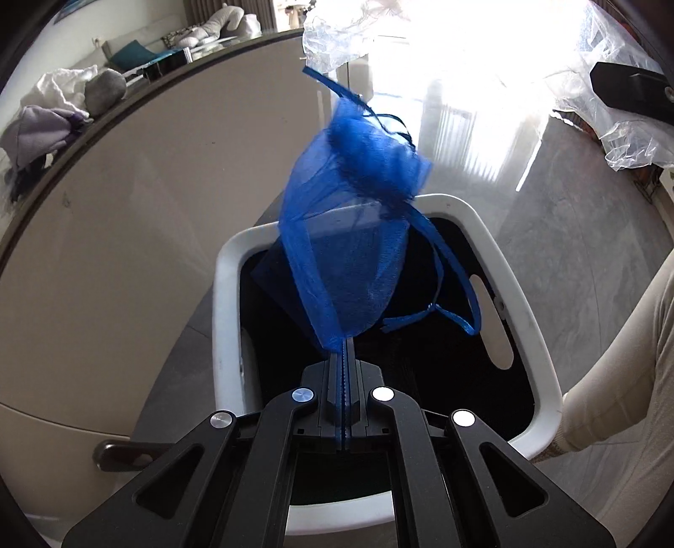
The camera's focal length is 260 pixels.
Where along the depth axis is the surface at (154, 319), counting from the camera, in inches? 9.5 inches.
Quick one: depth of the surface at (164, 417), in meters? 0.352 meters.
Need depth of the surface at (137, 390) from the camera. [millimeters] 229 millimeters.
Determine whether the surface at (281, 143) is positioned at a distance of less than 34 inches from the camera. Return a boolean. True
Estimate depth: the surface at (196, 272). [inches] 11.5 inches.
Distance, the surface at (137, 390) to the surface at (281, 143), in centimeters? 40.4 centimeters.
